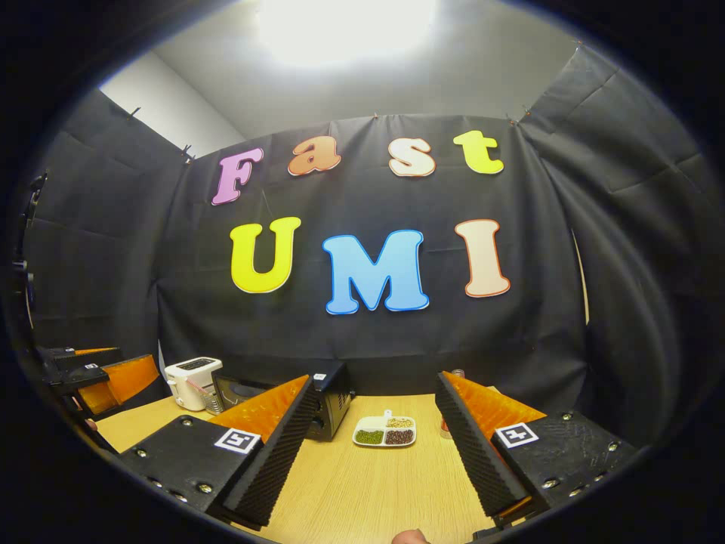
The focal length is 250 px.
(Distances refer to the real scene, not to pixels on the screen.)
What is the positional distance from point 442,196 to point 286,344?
33.25 inches

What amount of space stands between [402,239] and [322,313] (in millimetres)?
401

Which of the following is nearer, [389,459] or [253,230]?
[389,459]

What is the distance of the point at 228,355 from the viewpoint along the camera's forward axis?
85.3 centimetres

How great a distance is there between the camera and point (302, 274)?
2.797 feet

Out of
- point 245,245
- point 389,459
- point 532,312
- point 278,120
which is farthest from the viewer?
point 278,120

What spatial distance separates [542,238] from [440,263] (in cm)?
43.6

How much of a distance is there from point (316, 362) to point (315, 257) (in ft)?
1.346

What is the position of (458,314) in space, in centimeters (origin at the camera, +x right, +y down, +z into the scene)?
(32.1, 16.1, 75.3)

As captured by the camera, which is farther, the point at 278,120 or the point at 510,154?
the point at 278,120

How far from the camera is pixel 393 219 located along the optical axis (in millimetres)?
841

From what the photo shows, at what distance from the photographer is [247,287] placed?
876 millimetres

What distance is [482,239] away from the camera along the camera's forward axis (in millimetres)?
782

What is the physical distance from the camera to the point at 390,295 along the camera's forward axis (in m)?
0.791

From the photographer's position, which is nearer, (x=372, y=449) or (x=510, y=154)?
(x=372, y=449)

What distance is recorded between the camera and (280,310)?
84.5 cm

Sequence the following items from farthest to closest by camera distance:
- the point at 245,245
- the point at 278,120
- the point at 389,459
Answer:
the point at 278,120
the point at 245,245
the point at 389,459

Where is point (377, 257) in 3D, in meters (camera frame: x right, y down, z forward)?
(0.052, -0.057, 0.820)

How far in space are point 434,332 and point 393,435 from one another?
0.404 m

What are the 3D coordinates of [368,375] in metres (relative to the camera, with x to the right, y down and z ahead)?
(0.020, 0.401, 0.765)

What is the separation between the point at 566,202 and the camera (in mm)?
677

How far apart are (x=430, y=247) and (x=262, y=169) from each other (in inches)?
34.37

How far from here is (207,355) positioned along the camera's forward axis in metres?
0.865
